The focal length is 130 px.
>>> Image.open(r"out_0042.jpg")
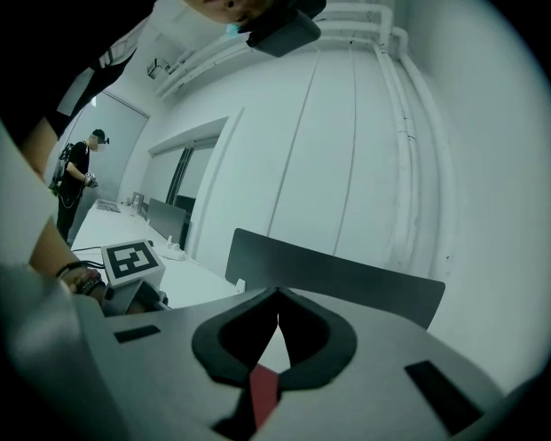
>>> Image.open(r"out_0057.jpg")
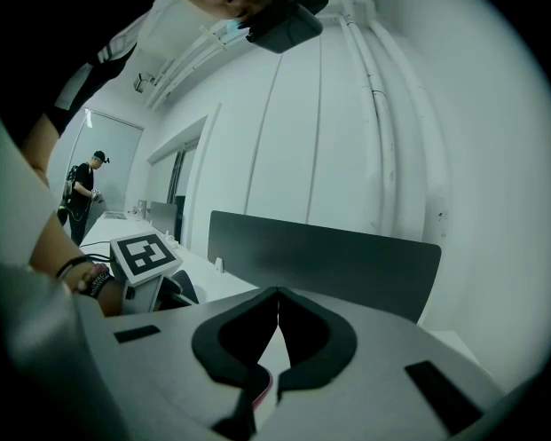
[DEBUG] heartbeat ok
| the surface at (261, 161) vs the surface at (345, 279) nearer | The surface at (345, 279). |
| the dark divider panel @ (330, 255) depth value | 33 cm. |
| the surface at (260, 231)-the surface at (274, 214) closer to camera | The surface at (260, 231). |
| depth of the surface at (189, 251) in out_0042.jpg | 77 cm. |
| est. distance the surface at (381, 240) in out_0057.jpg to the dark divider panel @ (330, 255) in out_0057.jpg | 13 cm. |
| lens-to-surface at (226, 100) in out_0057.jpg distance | 79 cm. |
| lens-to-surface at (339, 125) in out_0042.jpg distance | 55 cm. |
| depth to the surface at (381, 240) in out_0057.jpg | 27 cm. |
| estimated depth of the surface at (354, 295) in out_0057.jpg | 29 cm. |
